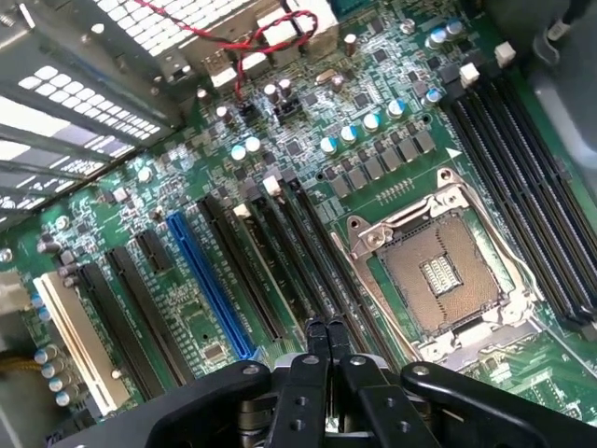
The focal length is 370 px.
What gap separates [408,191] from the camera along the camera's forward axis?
0.666 ft

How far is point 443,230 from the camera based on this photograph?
200 mm

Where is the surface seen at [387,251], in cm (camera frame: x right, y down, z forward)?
(4.9, 1.3, 20.2)

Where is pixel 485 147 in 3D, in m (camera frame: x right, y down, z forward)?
(0.102, -0.044, 0.198)

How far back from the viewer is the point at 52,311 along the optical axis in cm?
20.2

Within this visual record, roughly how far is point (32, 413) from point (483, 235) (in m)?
0.270

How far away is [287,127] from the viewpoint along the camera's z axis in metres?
0.208

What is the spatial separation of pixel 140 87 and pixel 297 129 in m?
0.083

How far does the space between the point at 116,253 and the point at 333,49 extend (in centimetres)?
16.7

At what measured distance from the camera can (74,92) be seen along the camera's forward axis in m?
0.135

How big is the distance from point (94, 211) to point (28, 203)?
0.110 feet

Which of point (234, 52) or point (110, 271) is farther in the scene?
point (110, 271)

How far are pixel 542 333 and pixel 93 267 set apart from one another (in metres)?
0.254

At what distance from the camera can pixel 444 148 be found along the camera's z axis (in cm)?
20.1

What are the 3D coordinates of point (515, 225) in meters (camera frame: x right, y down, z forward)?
(0.117, -0.002, 0.196)

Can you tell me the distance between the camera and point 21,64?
4.39 inches

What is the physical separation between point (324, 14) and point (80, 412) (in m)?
0.256

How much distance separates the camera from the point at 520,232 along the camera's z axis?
0.196 metres

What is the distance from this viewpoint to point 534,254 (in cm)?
19.5
